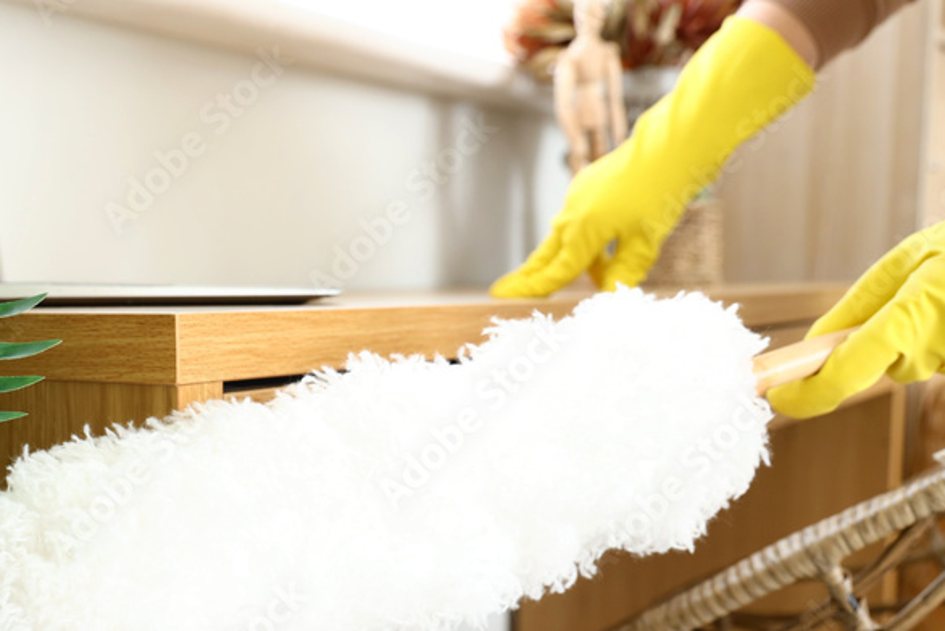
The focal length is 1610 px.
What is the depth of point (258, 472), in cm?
61.2
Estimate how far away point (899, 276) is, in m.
0.780
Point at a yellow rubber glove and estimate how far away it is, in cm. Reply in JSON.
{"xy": [666, 162], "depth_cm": 108.0}
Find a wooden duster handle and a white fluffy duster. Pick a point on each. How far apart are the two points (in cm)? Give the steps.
Wooden duster handle: pixel (795, 360), depth: about 75.7 cm
White fluffy duster: pixel (320, 523), depth: about 61.3 cm
Offset across the image: about 23.8 cm
Depth offset = 75.7 - 61.3 = 14.4 cm
Total distance = sqrt(offset across the image^2 + depth offset^2) = sqrt(23.8^2 + 14.4^2) = 27.8 cm
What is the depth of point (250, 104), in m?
1.258
